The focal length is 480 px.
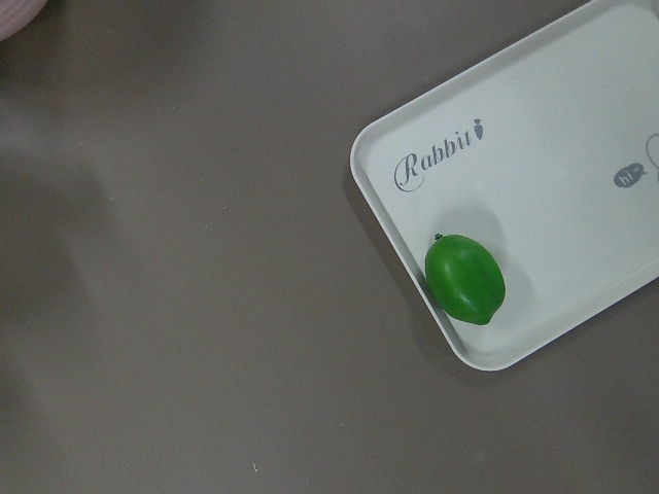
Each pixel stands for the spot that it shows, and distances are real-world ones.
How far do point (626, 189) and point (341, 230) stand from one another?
0.239m

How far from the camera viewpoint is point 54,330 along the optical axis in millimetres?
378

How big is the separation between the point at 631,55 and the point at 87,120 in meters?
0.456

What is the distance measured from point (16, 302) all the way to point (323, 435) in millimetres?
265

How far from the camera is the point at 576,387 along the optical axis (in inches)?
15.26

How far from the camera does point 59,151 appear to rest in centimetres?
38.6

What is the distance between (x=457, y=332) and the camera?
38.5cm

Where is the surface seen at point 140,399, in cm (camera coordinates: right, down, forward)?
(-14.9, 11.8, 37.7)

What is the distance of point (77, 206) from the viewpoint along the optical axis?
38.4 centimetres

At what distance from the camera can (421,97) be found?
38.5 centimetres

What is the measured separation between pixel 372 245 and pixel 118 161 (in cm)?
21.6

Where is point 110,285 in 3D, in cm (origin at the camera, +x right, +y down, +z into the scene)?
(-17.5, 2.8, 38.1)

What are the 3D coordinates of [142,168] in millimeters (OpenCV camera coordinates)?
(-151, -66, 387)

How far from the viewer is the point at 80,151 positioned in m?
0.386

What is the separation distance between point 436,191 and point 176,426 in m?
0.279

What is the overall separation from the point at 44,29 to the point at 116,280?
0.706 feet

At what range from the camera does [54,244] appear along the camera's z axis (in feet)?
1.252

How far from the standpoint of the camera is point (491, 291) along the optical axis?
1.131ft
